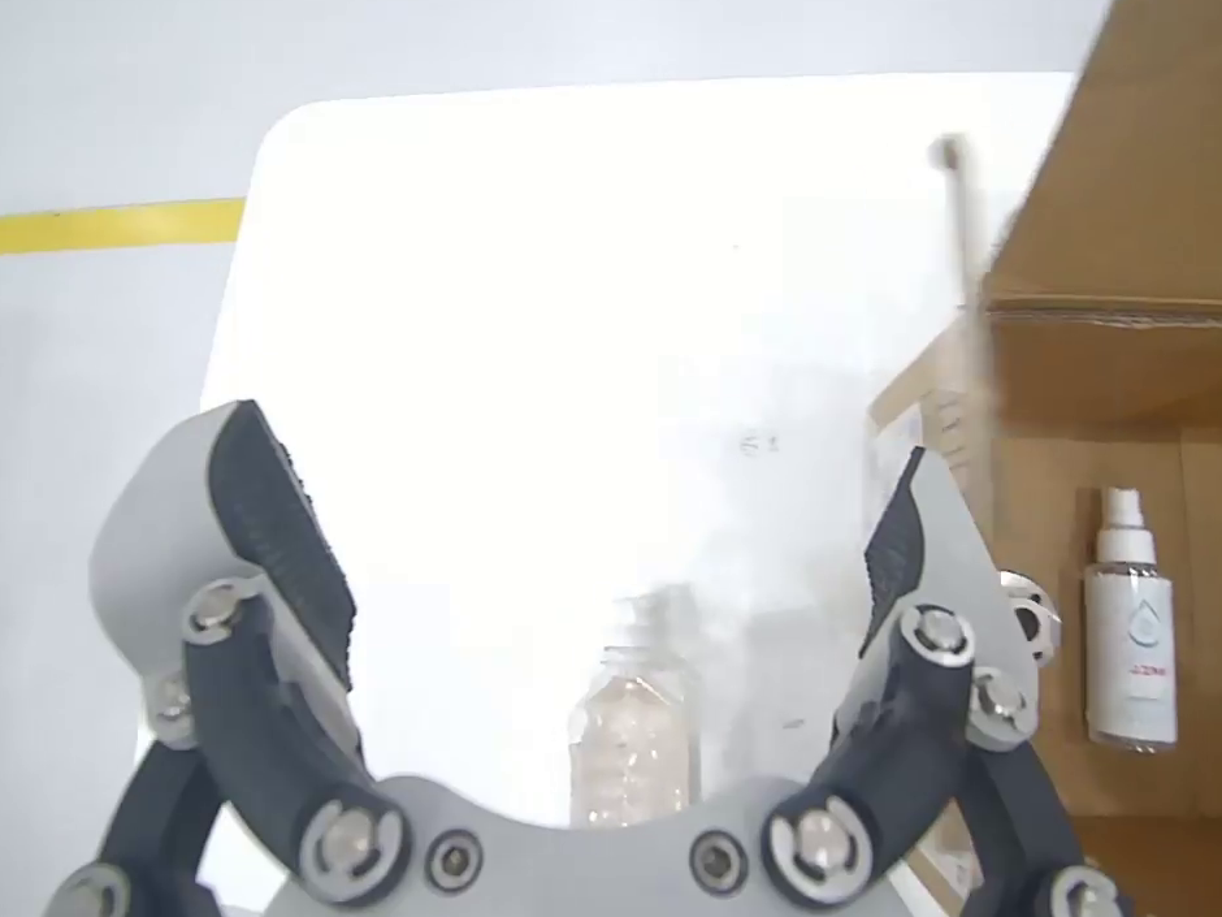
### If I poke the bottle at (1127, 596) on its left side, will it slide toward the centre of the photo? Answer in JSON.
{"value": "no"}

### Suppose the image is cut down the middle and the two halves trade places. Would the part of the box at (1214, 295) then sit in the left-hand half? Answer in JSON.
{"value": "yes"}

